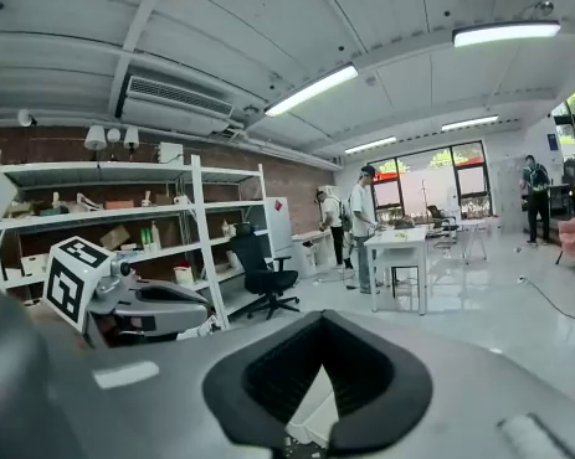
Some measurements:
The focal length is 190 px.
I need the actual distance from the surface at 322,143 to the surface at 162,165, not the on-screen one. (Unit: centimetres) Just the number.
333.6
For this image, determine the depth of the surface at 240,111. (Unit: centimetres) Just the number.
259.5
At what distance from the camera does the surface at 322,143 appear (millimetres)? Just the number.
3975
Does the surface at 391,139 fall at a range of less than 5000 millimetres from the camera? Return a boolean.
True
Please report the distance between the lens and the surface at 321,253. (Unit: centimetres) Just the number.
398.3
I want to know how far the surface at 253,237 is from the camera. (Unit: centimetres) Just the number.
246.9
